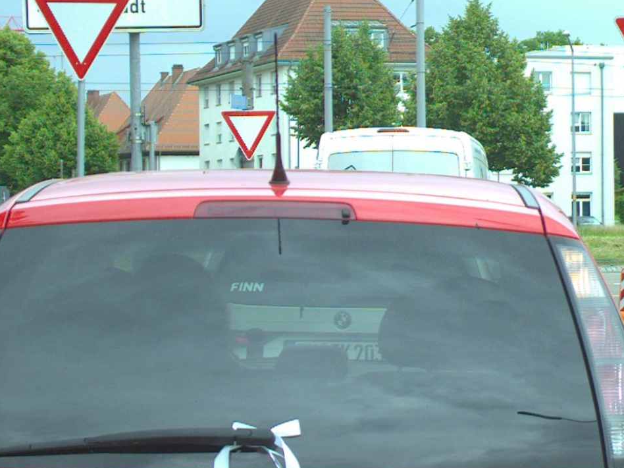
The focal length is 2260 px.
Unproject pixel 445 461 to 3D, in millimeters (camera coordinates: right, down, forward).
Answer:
(232, 393, 3929)

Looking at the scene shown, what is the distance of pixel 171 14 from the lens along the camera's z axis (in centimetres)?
2333

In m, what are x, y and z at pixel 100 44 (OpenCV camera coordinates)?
(-1.79, -1.59, 19.18)

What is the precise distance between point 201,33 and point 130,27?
429 centimetres

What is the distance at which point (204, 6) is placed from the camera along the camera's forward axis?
76.6 ft

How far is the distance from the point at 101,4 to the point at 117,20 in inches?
7.5

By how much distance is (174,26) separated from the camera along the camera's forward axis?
23301mm

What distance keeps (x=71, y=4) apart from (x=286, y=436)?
15429 mm

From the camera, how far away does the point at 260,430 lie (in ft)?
13.4

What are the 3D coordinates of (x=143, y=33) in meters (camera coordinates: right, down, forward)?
(-1.73, -2.05, 23.27)

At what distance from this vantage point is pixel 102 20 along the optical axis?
19.1 metres

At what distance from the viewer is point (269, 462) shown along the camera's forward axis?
12.8 ft

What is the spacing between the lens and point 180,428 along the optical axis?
3.94 m

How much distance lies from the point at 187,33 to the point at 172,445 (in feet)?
63.9

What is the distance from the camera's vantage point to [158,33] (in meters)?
23.3

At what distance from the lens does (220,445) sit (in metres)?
3.97
